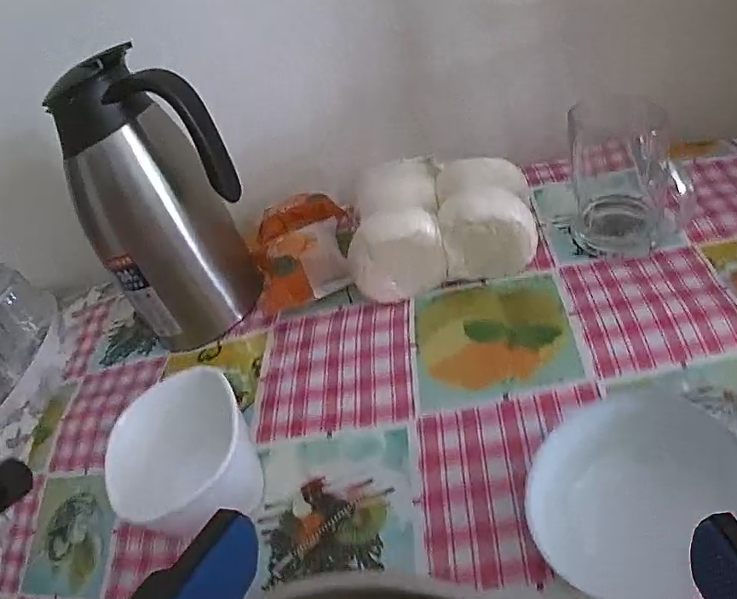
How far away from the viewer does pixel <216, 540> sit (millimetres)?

The camera is 95 mm from pixel <216, 540>.

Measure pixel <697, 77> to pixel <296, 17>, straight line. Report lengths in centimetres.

About 44.6 cm apart.

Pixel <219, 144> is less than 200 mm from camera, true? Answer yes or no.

No

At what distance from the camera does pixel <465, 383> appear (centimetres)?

Maybe 34.7 cm.

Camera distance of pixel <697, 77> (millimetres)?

Maybe 478 mm.

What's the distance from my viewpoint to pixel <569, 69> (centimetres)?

About 49.8 cm.

